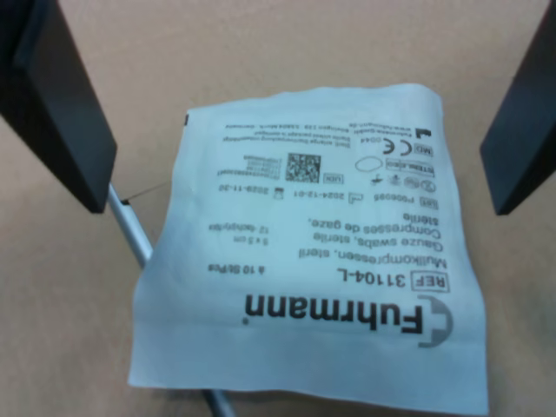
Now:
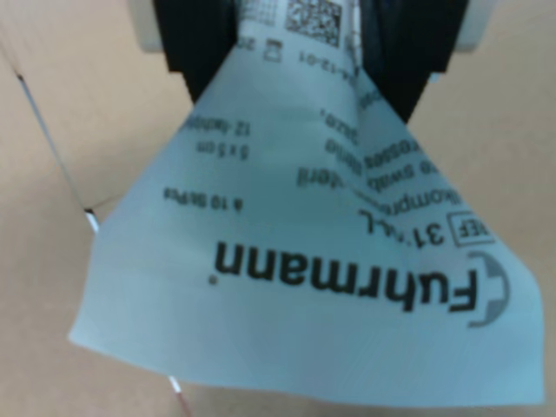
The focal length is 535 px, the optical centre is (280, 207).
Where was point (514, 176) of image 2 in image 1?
out of view
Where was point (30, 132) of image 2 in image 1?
hidden
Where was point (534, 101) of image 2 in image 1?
out of view
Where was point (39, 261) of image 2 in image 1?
[36, 259]
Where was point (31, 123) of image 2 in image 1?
hidden
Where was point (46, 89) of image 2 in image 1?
hidden
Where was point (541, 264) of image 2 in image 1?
out of view
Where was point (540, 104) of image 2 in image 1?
out of view
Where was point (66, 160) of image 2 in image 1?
hidden
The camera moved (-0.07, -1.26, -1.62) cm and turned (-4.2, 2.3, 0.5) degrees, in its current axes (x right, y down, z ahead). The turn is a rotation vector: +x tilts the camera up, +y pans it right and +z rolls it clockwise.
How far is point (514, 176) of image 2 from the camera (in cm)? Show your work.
Same point in image 1: out of view, so can't triangulate
Depth by eye ≈ 18.3 cm
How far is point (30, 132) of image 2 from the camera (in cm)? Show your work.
Same point in image 1: hidden, so can't triangulate
Depth by eye ≈ 19.9 cm
